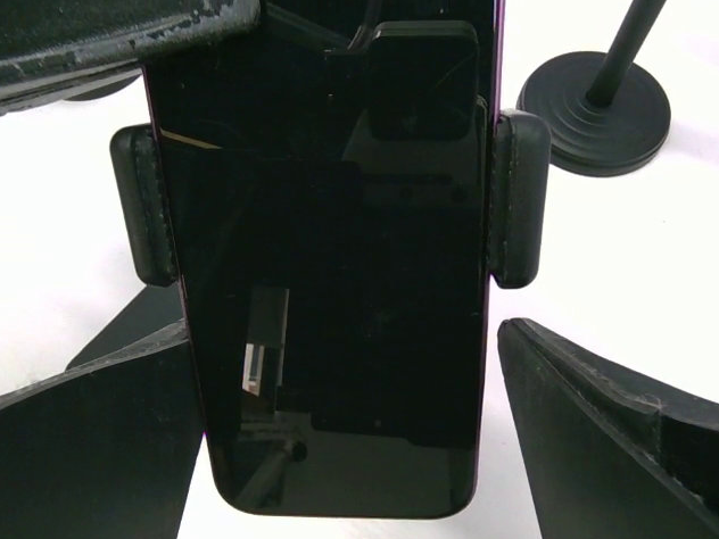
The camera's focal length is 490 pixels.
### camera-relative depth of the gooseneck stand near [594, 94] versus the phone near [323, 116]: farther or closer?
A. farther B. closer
A

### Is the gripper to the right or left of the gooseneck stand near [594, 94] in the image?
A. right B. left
B

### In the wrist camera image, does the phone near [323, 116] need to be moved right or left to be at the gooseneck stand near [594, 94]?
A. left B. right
B

